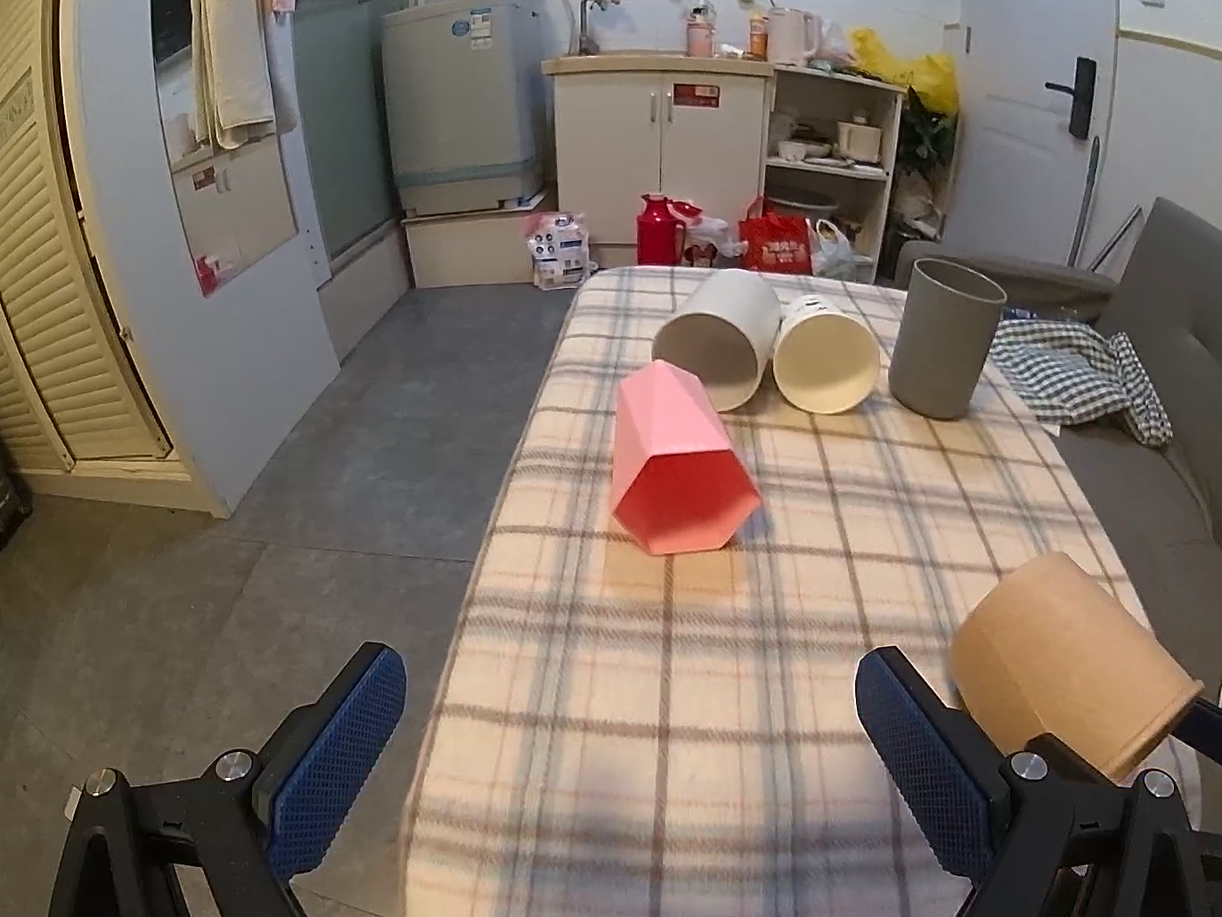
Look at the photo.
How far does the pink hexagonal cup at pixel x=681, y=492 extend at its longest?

The estimate for the length of the pink hexagonal cup at pixel x=681, y=492 is 103 millimetres.

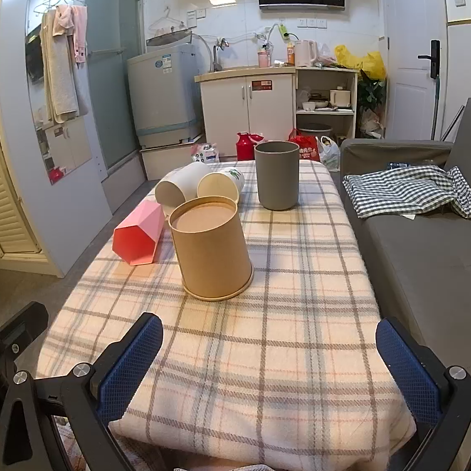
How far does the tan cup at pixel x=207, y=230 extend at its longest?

The estimate for the length of the tan cup at pixel x=207, y=230 is 120 millimetres.

